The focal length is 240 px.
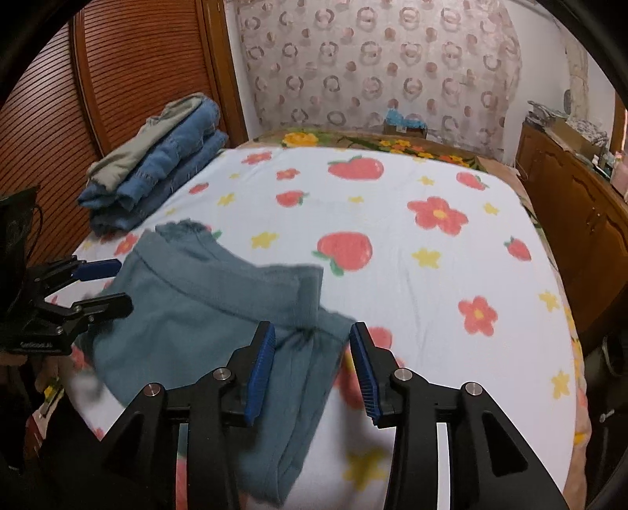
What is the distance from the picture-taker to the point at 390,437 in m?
0.119

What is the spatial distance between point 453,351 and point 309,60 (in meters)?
2.297

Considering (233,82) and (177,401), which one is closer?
(177,401)

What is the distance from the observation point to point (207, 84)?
987 millimetres

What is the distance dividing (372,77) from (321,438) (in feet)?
7.294

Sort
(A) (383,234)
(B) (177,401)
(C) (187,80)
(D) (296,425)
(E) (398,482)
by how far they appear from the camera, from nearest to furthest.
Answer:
(E) (398,482) → (B) (177,401) → (D) (296,425) → (A) (383,234) → (C) (187,80)

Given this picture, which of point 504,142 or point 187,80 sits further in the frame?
point 504,142

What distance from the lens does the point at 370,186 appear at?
0.953 ft

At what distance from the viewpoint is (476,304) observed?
0.167 metres

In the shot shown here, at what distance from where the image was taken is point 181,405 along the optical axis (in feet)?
0.223

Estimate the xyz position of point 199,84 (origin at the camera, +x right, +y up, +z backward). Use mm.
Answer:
(-532, 946, -942)

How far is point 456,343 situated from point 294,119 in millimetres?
2385

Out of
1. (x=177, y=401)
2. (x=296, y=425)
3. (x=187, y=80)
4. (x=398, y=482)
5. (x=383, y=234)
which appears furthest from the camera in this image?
(x=187, y=80)

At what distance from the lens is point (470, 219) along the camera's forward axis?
0.236 meters

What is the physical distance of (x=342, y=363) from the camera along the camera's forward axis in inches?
6.00

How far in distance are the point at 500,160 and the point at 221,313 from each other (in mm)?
2389

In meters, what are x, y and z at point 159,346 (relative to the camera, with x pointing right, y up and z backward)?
(-0.104, -0.051, -0.158)

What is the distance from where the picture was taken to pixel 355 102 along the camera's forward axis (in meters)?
1.747

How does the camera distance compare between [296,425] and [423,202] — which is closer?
[296,425]

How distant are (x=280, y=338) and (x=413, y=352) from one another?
8.6cm

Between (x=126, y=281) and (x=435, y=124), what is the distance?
2225 mm

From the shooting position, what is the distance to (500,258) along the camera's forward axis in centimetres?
19.5

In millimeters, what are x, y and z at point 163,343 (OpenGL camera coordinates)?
(-102, -49, -159)
